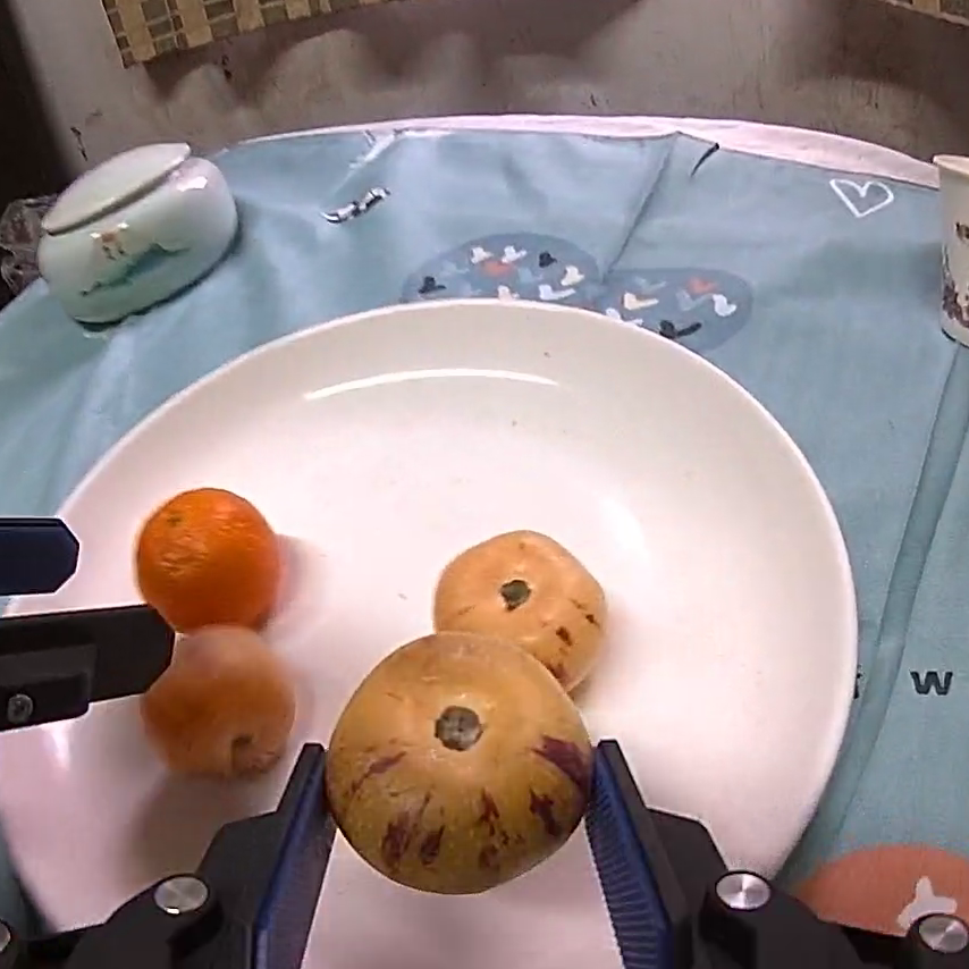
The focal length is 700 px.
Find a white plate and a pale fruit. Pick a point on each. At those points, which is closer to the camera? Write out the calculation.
White plate: pixel (389, 439), depth ≈ 25.2 cm
Pale fruit: pixel (458, 773), depth ≈ 10.3 cm
Depths: 10.3 < 25.2
Closer to the camera: pale fruit
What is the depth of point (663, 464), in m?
0.21
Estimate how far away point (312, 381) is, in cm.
26.2
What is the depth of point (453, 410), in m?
0.25
